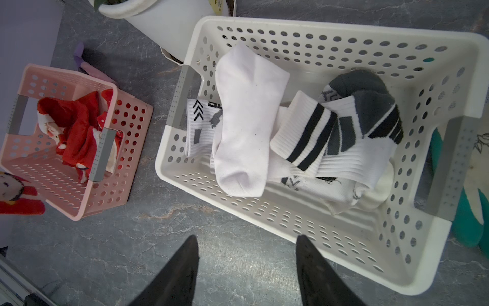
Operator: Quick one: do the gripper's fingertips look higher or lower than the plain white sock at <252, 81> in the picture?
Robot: Lower
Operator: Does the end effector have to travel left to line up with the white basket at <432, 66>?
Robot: No
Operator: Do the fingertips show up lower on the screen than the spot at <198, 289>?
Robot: No
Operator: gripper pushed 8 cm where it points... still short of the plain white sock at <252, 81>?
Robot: Yes
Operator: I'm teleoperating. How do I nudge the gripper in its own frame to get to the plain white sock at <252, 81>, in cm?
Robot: 1 cm to the right, 6 cm up, 16 cm forward
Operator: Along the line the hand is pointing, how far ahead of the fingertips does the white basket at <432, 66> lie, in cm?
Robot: 13 cm
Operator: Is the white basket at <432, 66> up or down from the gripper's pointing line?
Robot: Up
